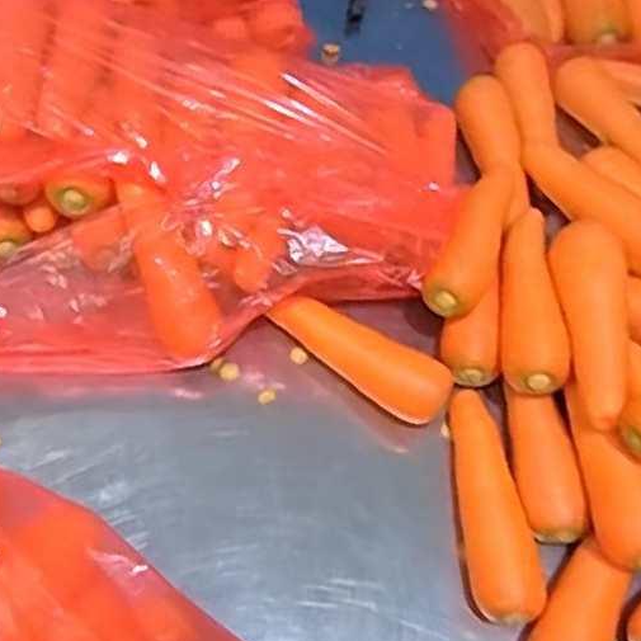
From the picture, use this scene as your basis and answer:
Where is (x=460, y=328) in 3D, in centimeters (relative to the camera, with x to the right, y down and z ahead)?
(11.4, 0.7, 70.1)

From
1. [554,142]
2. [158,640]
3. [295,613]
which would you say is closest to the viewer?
[158,640]

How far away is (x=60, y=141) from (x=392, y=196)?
0.851ft

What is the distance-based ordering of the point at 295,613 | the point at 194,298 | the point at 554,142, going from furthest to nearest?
the point at 554,142
the point at 194,298
the point at 295,613

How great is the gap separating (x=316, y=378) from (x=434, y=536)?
0.16m

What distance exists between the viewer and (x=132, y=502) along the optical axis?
628 millimetres

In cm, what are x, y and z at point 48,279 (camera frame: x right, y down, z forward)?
(-21.7, -3.2, 64.8)

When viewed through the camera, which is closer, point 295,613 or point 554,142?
point 295,613

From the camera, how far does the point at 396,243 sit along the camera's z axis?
2.161 feet

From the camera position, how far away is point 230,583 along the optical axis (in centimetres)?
60.1

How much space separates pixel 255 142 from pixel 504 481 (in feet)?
1.09

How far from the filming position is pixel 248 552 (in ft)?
2.02

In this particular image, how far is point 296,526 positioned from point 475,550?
0.13 m

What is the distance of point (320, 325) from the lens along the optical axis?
0.71 metres

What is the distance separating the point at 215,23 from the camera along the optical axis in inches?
33.96

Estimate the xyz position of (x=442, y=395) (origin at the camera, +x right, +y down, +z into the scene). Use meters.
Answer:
(0.097, 0.061, 0.675)

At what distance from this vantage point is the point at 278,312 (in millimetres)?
713

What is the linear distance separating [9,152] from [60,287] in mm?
109

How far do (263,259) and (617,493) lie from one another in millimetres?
311

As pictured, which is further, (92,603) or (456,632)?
(456,632)

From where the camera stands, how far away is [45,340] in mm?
665

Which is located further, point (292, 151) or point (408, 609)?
point (292, 151)

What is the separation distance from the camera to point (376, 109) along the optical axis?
807 millimetres
